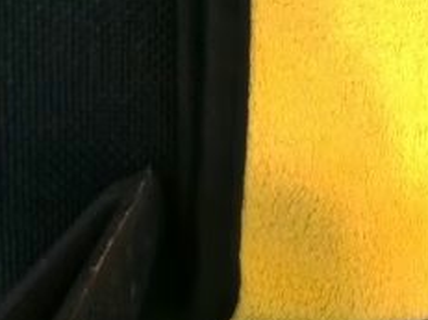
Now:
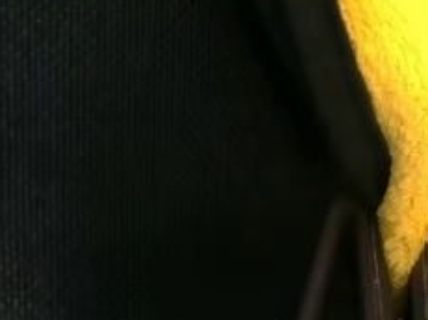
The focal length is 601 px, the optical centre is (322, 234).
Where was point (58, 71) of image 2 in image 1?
[59, 63]
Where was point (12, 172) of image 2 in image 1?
[11, 171]
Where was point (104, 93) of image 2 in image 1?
[108, 87]
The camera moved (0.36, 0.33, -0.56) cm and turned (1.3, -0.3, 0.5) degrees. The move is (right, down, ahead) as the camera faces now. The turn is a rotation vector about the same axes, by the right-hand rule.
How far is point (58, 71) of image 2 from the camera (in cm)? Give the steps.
Same point in image 1: (59, 63)
Lens distortion: small
With the camera's turn undone = (59, 63) rotated by (-1.3, 0.3, -0.5) degrees = (63, 80)
Disparity in y = 80 − 71 = 9 px, too small to triangulate
Depth by eye ≈ 12.0 cm
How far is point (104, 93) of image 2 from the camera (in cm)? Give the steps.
Same point in image 1: (108, 87)
Lens distortion: small
With the camera's turn undone = (108, 87) rotated by (-1.3, 0.3, -0.5) degrees = (111, 103)
Disparity in y = 103 − 93 = 10 px
Pixels from centre = 103 − 234 = -131 px
Depth = (focal length × move down − pixels from centre × move ahead) / disparity = (601 × 0.33 − (-131) × (-0.56)) / 10 = (198.33 − 73.36) / 10 = 124.97 / 10 = 12.5 cm
